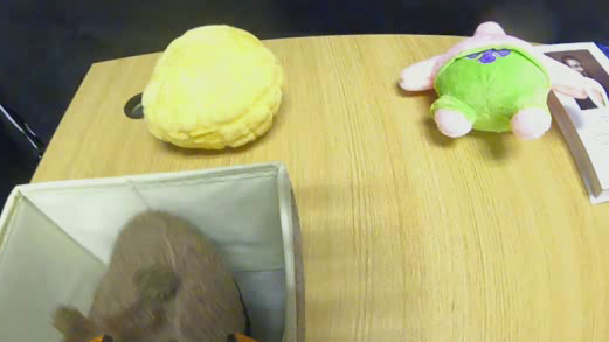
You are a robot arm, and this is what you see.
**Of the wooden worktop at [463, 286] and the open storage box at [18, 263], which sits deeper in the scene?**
I think the wooden worktop.

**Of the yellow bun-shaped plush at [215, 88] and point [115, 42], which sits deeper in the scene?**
I think point [115, 42].

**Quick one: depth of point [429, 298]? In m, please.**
It's roughly 0.330 meters from the lens.

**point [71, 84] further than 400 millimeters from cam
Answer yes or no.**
yes

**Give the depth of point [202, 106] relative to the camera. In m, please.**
About 0.370 meters.

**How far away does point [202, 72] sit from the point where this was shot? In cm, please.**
37.2 centimeters from the camera.

